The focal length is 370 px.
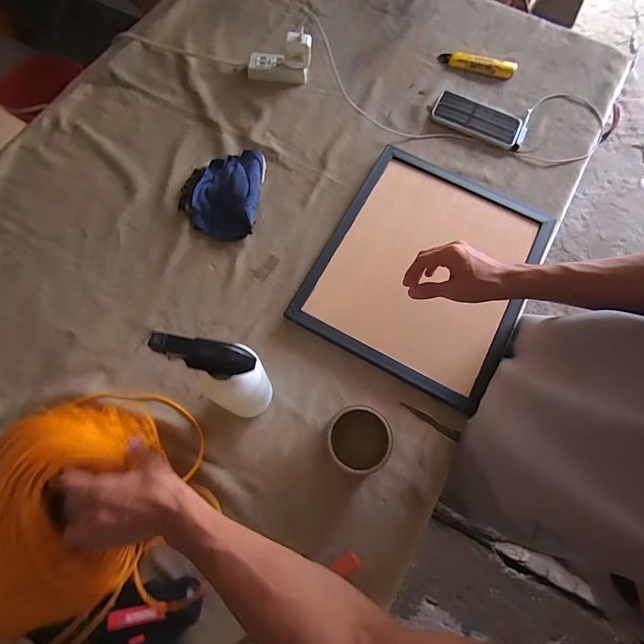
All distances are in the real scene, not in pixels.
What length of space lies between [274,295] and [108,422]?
0.286 m

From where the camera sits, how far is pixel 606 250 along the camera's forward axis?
1602mm

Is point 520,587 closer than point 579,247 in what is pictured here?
Yes

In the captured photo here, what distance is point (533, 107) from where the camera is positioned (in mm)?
729

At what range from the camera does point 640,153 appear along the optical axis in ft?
5.615

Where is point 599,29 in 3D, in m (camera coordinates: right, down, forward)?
(1.411, -1.484, 1.902)

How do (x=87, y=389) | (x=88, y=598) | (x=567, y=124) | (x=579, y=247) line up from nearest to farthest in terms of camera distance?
1. (x=88, y=598)
2. (x=87, y=389)
3. (x=567, y=124)
4. (x=579, y=247)

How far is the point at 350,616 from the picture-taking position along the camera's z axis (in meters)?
0.276

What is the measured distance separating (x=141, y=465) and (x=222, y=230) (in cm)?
37.3

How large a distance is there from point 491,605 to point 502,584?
0.071 metres

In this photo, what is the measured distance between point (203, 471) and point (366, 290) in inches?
13.69

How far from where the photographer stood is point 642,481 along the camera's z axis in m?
0.166

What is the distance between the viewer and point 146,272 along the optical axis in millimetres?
596

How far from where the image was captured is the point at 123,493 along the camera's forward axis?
38.1cm

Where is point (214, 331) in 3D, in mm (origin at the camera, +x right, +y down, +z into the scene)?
(-162, 14, 568)

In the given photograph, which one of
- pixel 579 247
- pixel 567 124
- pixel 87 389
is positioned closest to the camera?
pixel 87 389

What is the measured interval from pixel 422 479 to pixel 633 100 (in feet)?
7.289

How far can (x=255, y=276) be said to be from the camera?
0.601 metres

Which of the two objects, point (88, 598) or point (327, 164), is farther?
point (327, 164)

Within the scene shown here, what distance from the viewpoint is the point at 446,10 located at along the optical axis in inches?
31.30

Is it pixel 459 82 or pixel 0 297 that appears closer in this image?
pixel 0 297

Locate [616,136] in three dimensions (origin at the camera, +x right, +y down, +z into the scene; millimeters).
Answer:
(1347, -847, 1711)

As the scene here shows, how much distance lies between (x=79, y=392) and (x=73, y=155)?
423 millimetres
